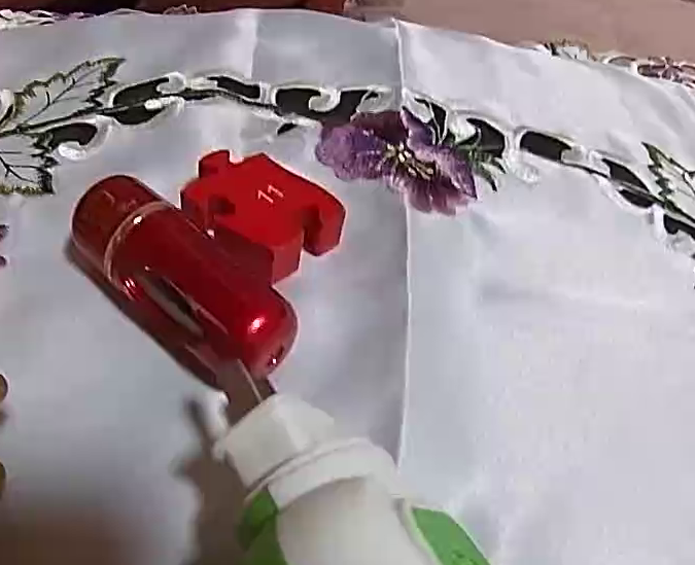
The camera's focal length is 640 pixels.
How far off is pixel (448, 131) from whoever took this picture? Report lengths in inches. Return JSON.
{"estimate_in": 9.6}
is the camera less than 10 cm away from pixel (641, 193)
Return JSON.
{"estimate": false}
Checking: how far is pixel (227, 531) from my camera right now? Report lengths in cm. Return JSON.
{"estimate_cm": 13.0}
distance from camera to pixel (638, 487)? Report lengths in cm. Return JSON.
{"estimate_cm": 15.0}
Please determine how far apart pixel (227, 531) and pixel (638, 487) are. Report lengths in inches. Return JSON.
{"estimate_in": 4.3}
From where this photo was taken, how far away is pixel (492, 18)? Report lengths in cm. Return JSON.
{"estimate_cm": 41.1}
